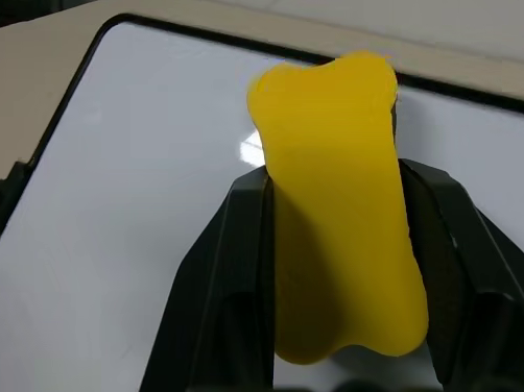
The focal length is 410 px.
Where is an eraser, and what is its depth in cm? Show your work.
Pixel: (338, 204)
Opposite edges: (321, 64), (353, 344)
Size in pixels = √((353 - 321)² + (344 - 64)²) = 282 px
Actual size ≈ 6.4 cm
Depth = focal length · actual size / size in pixels = 410 · 6.4 / 282 = 9.3 cm
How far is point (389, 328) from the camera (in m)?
0.083
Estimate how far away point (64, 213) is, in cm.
14.0
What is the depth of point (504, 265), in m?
0.065
